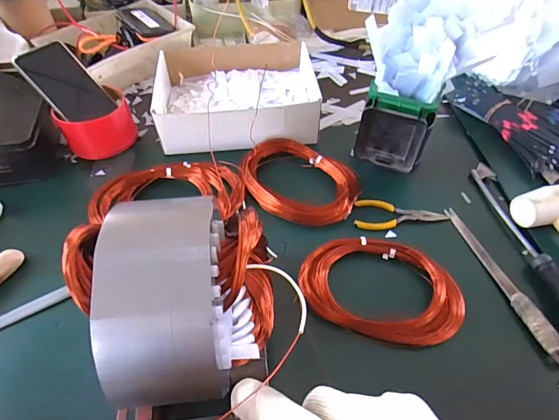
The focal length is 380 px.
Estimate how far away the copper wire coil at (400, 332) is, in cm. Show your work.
Edges: (299, 267), (464, 316)
Physical size ≈ 19.5 cm
Apparent size = √((464 − 299)² + (316 − 267)²) = 172 px
Depth = focal length × physical size / apparent size = 380 × 19.5 / 172 = 43.1 cm
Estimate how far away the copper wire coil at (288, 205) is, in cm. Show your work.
Edges: (244, 156), (351, 210)
Physical size ≈ 16.4 cm
Apparent size = √((351 − 244)² + (210 − 156)²) = 120 px
Depth = focal length × physical size / apparent size = 380 × 16.4 / 120 = 51.9 cm
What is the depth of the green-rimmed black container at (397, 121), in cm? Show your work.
Edges: (354, 156), (441, 92)
Physical size ≈ 14.5 cm
Apparent size = √((441 − 354)² + (156 − 92)²) = 108 px
Depth = focal length × physical size / apparent size = 380 × 14.5 / 108 = 51.0 cm
